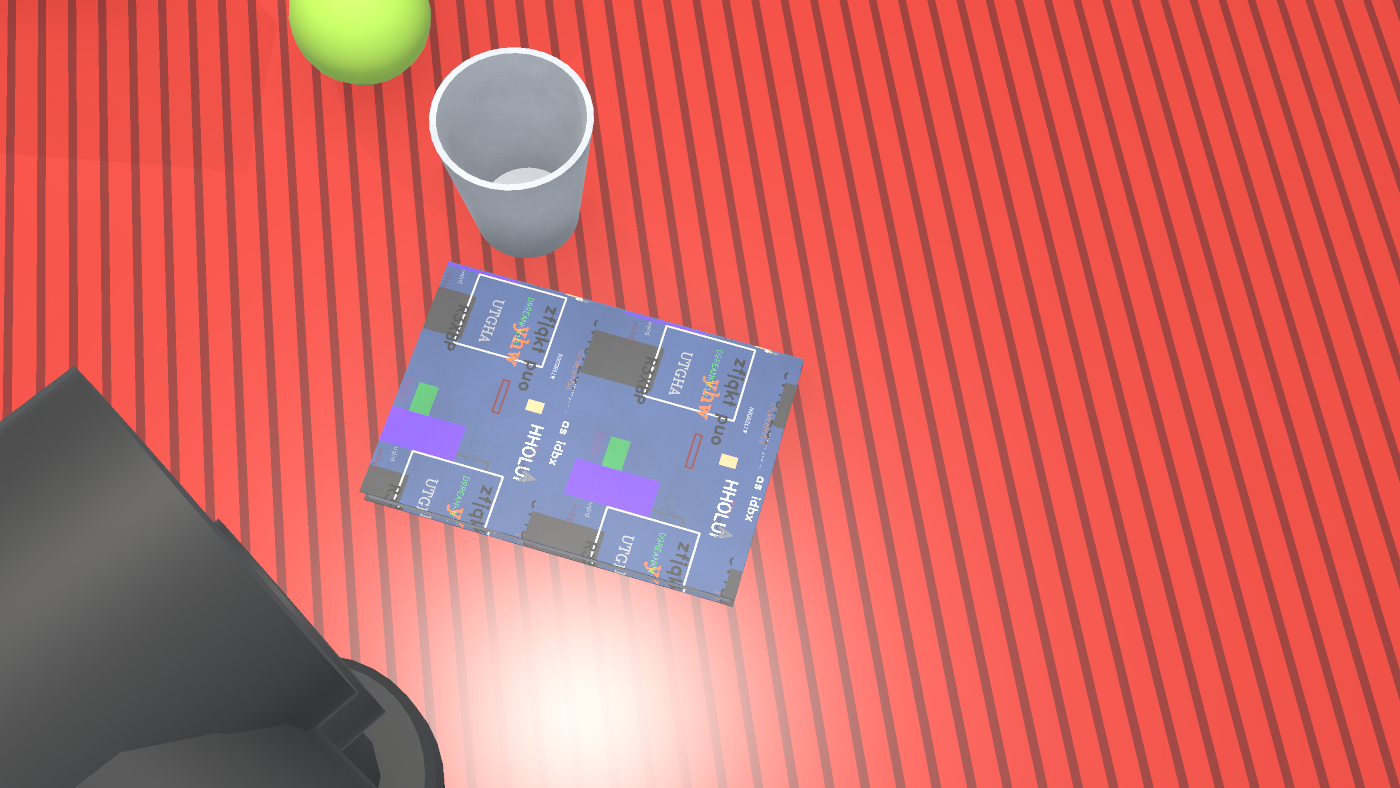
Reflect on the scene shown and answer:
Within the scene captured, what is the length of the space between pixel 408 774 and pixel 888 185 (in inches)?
14.29

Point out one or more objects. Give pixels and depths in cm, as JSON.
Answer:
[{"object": "cup", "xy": [516, 142], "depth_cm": 77.1}]

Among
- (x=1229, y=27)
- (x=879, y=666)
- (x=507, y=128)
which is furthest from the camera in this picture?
(x=1229, y=27)

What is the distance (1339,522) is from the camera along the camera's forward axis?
73.6 cm

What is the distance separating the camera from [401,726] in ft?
2.163

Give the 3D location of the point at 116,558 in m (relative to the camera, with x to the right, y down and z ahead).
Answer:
(-0.095, 0.027, 0.261)

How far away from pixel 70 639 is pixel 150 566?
0.054 feet

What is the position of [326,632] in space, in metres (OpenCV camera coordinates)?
(-0.165, 0.105, 0.708)

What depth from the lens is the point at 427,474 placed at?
722 mm

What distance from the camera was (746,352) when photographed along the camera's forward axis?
746 millimetres

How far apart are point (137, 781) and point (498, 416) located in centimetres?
47.4

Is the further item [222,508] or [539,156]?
[539,156]

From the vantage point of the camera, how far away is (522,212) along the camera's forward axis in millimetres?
717

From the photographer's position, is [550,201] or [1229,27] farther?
[1229,27]

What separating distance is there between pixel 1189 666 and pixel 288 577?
0.403 metres

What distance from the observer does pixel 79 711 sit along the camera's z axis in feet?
0.846

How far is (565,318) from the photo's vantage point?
2.463 feet

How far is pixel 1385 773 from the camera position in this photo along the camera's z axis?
0.695 metres
